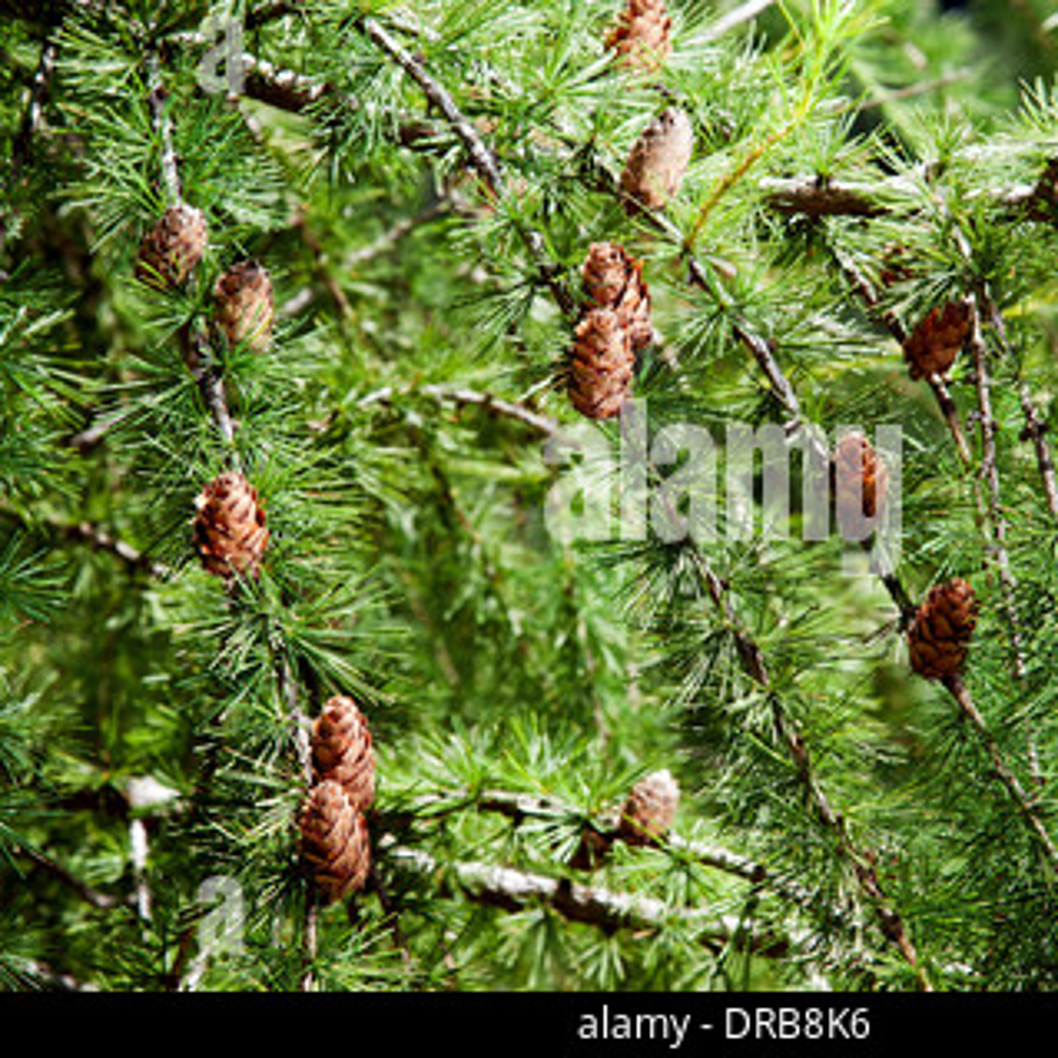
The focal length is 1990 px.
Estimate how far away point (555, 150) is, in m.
0.49
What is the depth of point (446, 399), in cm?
68.6
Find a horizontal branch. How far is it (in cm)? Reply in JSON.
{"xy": [598, 907], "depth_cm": 57.3}
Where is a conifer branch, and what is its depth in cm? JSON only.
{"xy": [701, 562], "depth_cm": 47.7}
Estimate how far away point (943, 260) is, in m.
0.48
